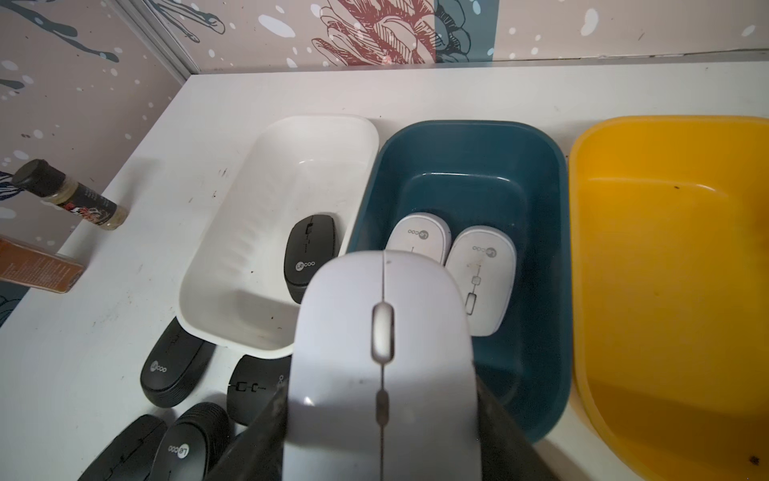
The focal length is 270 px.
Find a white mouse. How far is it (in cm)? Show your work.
Location: (383, 401)
Edge pixels: (291, 366), (472, 365)
Apparent size = √((472 - 291)² + (366 - 365)²) = 181 px
Real size ≈ 5.4 cm
Depth = focal length · real size / apparent size = 270 · 5.4 / 181 = 8.1 cm
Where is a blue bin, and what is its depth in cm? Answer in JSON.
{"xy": [482, 172], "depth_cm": 29.9}
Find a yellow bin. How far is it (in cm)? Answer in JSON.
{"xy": [669, 179], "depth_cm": 25.5}
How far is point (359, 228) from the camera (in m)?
0.241
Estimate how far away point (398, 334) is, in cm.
8.0
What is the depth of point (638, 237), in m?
0.245
